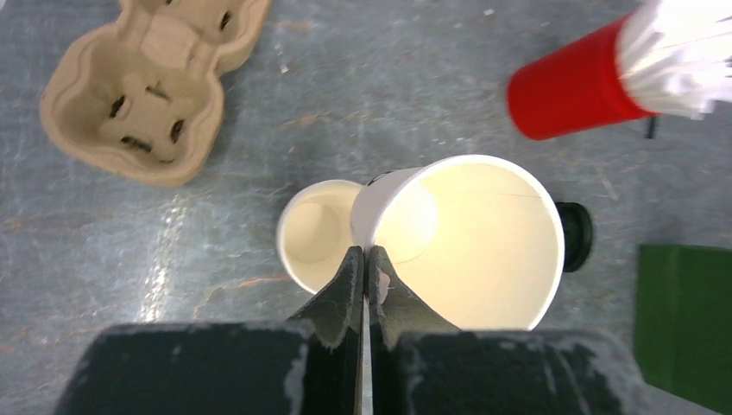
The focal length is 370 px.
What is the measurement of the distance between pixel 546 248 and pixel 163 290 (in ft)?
1.096

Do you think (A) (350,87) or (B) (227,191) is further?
(A) (350,87)

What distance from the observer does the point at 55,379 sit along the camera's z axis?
1.041 ft

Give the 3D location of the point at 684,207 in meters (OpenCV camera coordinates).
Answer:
(0.537, -0.001, 0.634)

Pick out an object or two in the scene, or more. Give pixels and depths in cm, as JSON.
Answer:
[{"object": "pulp cup carrier", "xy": [147, 86], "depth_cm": 30.4}, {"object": "raised paper cup", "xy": [470, 243], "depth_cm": 20.6}, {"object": "green mat", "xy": [685, 320], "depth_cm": 51.8}]

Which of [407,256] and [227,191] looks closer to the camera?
[407,256]

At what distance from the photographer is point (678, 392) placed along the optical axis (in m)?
0.517

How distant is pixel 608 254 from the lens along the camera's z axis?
56.3cm

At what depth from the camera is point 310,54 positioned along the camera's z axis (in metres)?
0.402

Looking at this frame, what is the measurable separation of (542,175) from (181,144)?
1.473ft

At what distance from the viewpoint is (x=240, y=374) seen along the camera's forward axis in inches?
1.22

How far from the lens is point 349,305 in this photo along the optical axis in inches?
3.48

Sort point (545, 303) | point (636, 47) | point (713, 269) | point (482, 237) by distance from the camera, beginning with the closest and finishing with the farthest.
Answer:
point (545, 303)
point (482, 237)
point (636, 47)
point (713, 269)

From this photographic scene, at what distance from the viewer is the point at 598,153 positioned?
1.833 ft

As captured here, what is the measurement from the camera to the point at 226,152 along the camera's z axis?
0.370 m

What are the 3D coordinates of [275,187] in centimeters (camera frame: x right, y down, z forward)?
(-9.9, -2.2, 38.7)

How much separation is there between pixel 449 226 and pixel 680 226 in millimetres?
627

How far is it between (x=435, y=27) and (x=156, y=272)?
0.415 m
